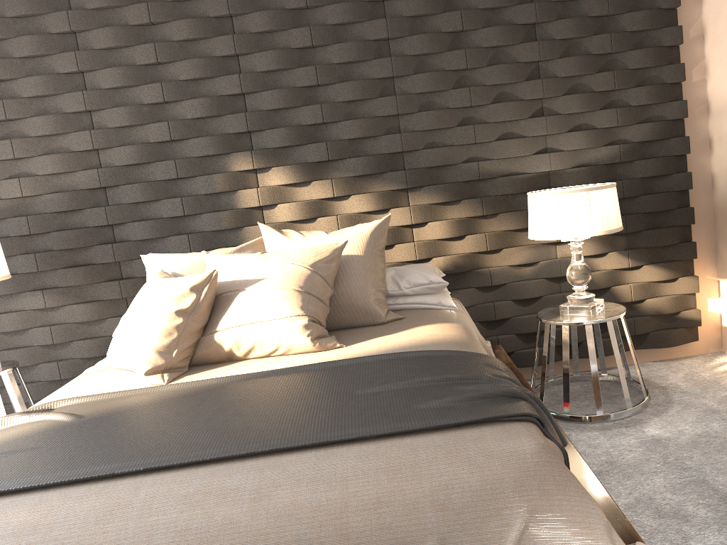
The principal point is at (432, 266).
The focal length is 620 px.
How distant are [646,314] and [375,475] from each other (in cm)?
258

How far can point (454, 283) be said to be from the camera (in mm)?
3529

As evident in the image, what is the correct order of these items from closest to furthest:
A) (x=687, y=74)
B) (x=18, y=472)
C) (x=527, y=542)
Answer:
(x=527, y=542), (x=18, y=472), (x=687, y=74)

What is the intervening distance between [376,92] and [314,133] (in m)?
0.40

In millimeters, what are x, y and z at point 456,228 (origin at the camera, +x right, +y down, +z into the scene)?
(133, -207, 3452)

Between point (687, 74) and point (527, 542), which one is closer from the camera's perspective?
point (527, 542)

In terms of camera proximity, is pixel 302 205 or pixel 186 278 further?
pixel 302 205

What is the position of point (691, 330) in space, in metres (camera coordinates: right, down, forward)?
(1.52, 0.38, 3.67)

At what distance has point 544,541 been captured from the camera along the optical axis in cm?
137

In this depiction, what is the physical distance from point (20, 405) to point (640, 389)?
303 cm

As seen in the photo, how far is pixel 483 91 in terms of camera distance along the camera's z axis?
11.1 ft

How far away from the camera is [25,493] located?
5.01 ft

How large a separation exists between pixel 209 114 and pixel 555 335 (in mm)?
2241

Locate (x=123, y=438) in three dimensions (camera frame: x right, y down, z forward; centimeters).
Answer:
(-85, 47, 171)

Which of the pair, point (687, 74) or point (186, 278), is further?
point (687, 74)

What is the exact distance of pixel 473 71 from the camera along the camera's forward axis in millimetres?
3390

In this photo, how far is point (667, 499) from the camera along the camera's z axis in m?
2.23

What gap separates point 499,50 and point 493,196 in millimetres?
788

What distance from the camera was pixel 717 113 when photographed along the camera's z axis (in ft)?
11.4

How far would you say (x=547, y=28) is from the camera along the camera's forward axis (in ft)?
11.1

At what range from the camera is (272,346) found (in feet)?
7.86

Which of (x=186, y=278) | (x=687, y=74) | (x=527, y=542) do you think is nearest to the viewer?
(x=527, y=542)

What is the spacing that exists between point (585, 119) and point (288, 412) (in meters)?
2.45
